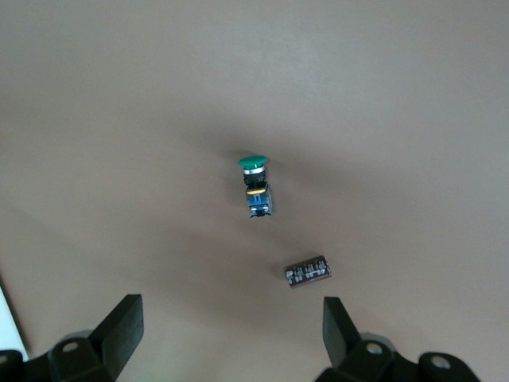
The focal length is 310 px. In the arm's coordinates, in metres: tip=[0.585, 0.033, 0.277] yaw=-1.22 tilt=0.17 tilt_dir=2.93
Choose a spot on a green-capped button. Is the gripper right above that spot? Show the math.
Green-capped button: at (253, 162)
Going straight down, the gripper lands at: (263, 188)
Gap right in the picture ≈ -0.013 m
Gap up in the picture ≈ 0.034 m
Picture right, in the arm's axes = (cos(yaw), sin(yaw)) = (cos(-1.22), sin(-1.22)) = (0.344, -0.939)
Picture up, in the arm's axes = (-sin(yaw), cos(yaw)) = (0.939, 0.344)
Move = gap right * picture right + gap up * picture up = -0.013 * (0.344, -0.939) + 0.034 * (0.939, 0.344) = (0.027, 0.024) m
New position = tip + move = (0.585, 0.033) + (0.027, 0.024) = (0.612, 0.057) m
Distance to move = sqrt(0.027^2 + 0.024^2) = 0.036 m
Lined up (within 0.02 m)? 0.036 >= 0.02, so no
